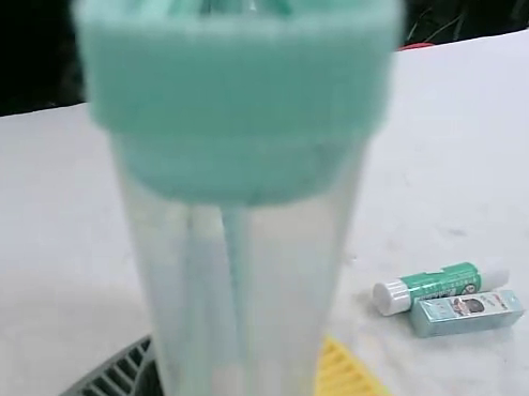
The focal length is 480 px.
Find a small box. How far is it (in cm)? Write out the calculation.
Pixel: (496, 309)
Edge pixels: (411, 320), (522, 306)
Span in pixels = √((522 − 411)² + (320 − 306)²) = 112 px
Physical span ≈ 6.1 cm
Distance from the camera = focal length × physical span ÷ span in pixels = 480 × 6.1 ÷ 112 = 26.1 cm
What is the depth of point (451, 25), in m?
2.040
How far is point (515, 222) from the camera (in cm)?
34.8
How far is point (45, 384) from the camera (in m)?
0.261
